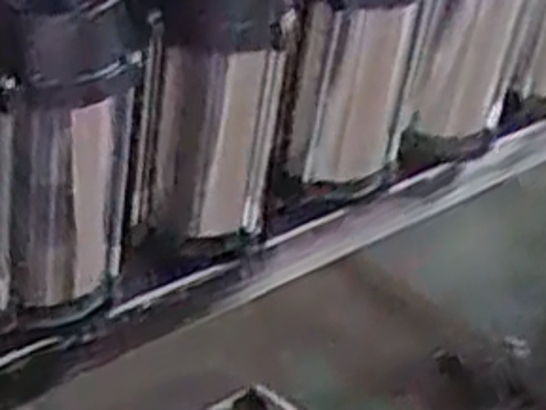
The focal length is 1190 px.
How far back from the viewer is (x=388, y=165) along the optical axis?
1.02m

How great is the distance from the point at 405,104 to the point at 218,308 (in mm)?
239

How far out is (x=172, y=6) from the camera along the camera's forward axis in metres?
0.79

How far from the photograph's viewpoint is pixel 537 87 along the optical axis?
112.5cm

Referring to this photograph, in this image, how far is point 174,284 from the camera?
913mm

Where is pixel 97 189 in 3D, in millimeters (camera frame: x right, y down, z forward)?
(-122, -11, 821)

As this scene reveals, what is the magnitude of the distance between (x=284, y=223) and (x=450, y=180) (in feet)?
0.75

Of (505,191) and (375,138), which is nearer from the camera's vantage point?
(375,138)

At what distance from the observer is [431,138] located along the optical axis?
3.511 feet

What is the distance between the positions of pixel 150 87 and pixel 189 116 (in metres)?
0.05

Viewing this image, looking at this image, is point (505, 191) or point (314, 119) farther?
point (505, 191)

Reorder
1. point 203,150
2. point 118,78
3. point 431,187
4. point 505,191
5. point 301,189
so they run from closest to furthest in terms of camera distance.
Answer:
point 118,78
point 203,150
point 301,189
point 431,187
point 505,191

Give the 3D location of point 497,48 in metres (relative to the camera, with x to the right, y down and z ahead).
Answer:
(0.195, -0.136, 1.057)

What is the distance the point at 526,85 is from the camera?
3.642ft

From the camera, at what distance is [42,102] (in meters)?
0.74

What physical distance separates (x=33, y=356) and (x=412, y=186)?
1.337 ft

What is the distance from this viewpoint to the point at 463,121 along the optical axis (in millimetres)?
1088

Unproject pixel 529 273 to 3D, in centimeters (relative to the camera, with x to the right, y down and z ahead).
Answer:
(47.0, 12.6, 221.0)

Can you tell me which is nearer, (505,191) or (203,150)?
(203,150)

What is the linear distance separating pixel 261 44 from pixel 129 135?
0.11m

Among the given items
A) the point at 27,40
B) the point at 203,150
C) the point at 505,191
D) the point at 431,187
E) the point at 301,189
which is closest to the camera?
the point at 27,40

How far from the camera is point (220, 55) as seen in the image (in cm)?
83.1

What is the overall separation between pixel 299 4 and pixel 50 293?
0.891ft
